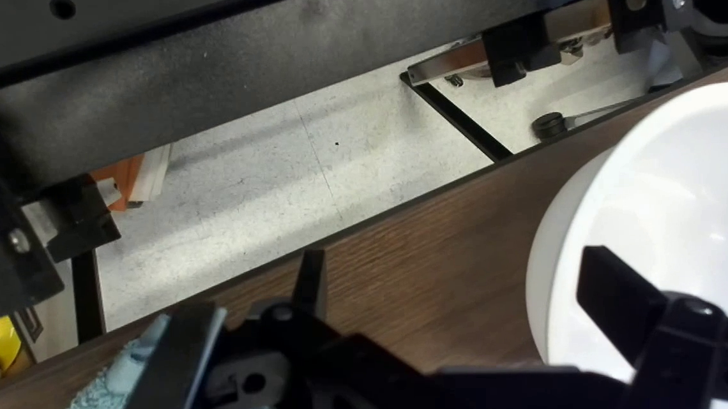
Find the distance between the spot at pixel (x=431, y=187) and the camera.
99.7 cm or so.
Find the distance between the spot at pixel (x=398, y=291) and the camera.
25.7 cm or so.
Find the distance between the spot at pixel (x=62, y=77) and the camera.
16.6 cm or so.
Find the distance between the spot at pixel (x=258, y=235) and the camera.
90.2 cm or so.
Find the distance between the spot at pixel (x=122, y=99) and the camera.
17.4 cm or so.
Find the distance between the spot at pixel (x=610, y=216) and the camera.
27.9 cm or so.
